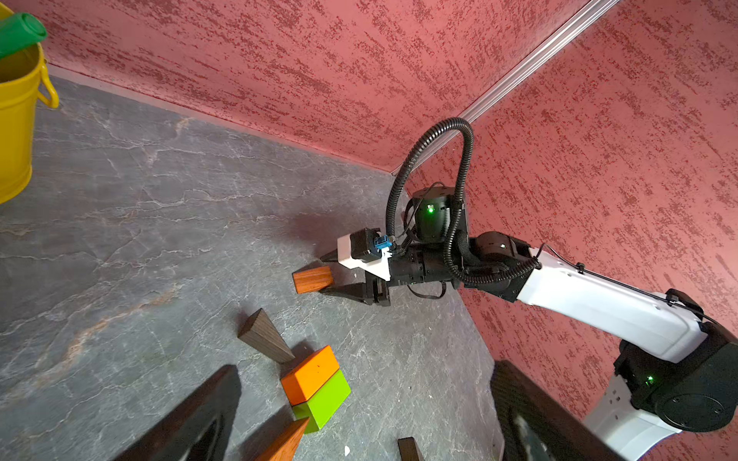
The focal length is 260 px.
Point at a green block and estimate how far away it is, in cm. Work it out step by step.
Position in the image: (319, 408)
Endpoints: (315, 392), (333, 414)
Apparent size = sqrt((333 - 315)^2 + (414 - 392)^2) = 28 px
Real size: about 3.1 cm
Distance from the camera = focal length * real size / apparent size = 260 * 3.1 / 28 = 28.8 cm
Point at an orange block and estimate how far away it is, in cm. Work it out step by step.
Position in the image: (313, 372)
Endpoints: (300, 363), (320, 387)
Apparent size = sqrt((320 - 300)^2 + (387 - 363)^2) = 31 px
Real size: about 3.4 cm
Distance from the camera = focal length * real size / apparent size = 260 * 3.4 / 31 = 28.5 cm
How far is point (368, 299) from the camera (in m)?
0.364
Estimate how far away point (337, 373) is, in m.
0.318
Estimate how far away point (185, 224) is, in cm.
30.1
